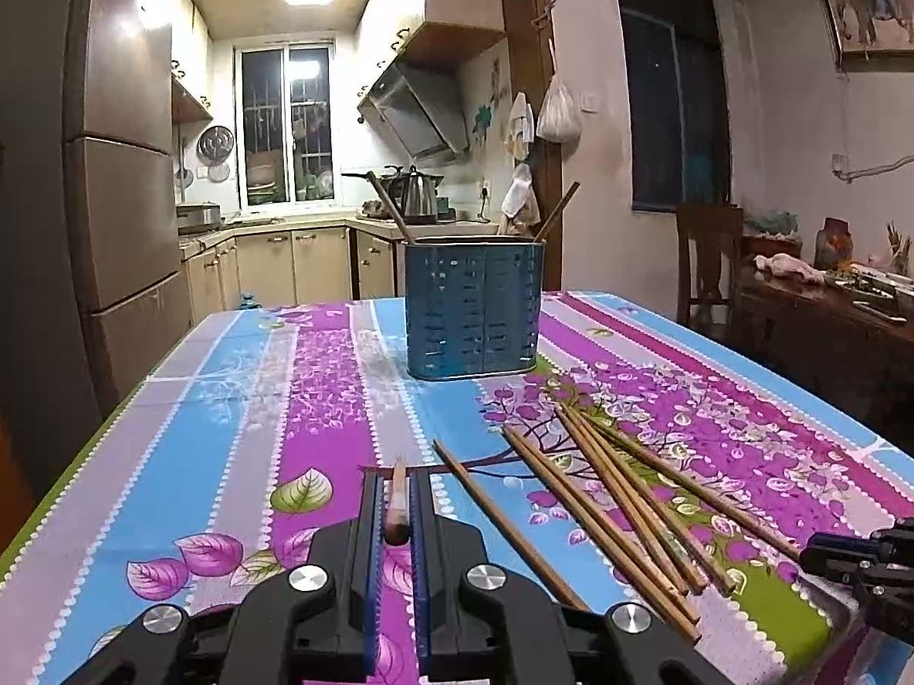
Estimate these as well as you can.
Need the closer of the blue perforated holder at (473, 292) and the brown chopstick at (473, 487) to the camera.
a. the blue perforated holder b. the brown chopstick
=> b
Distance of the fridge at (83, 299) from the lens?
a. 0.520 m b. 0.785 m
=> b
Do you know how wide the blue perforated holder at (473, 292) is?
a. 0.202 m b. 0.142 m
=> b
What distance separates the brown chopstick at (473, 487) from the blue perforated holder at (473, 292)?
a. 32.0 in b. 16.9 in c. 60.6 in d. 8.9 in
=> d
